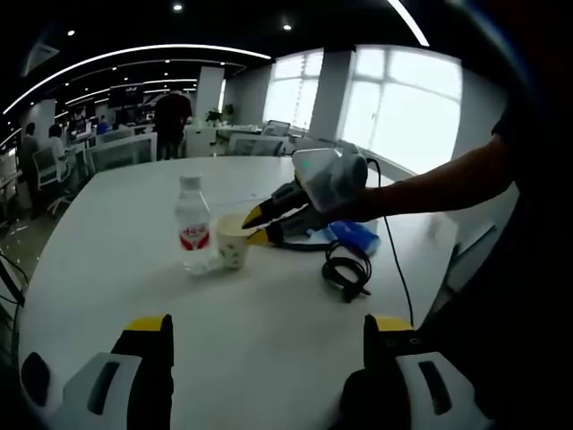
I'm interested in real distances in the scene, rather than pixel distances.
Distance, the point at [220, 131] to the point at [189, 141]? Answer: That's roughly 596 mm.
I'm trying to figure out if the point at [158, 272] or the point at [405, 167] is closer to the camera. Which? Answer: The point at [158, 272], by the look of it.
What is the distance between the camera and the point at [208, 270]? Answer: The camera is 338 mm from the point at [208, 270].
